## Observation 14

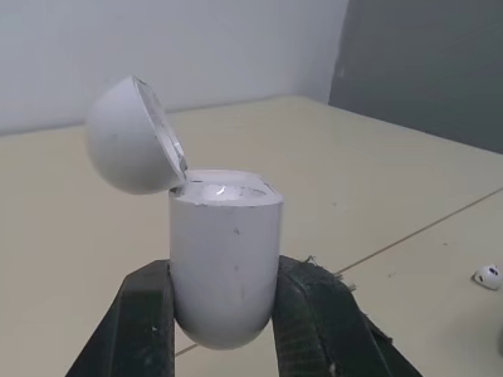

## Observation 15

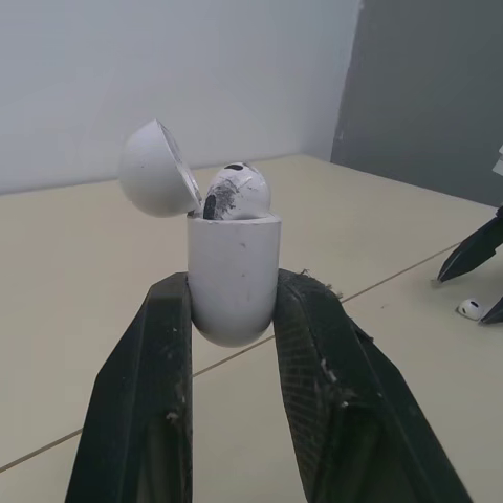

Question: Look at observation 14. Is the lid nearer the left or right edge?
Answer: left

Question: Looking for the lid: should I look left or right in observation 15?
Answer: left

